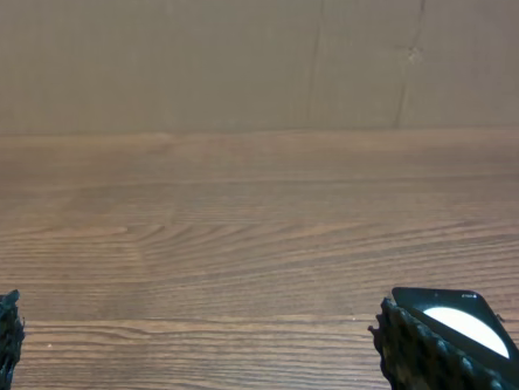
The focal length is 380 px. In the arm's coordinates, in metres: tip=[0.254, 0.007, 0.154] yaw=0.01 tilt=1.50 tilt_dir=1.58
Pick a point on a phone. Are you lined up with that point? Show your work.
Phone: pixel (465, 321)
Spot straight below the gripper: below the image
Offset right in the image ≈ 0.196 m
Offset up in the image ≈ 0.127 m
Image right, in the arm's axes = (cos(yaw), sin(yaw)) = (cos(0.01), sin(0.01)) = (1.000, 0.010)
Image up, in the arm's axes = (-sin(yaw), cos(yaw)) = (-0.010, 1.000)
Move = offset right × image right + offset up × image up = 0.196 × (1.000, 0.010) + 0.127 × (-0.010, 1.000) = (0.195, 0.129) m
New position = tip + move = (0.254, 0.007) + (0.195, 0.129) = (0.449, 0.136) m
Length of the move = √(0.195² + 0.129²) = 0.234 m
Lined up (within 0.02 m)? 0.234 ≥ 0.02, so no
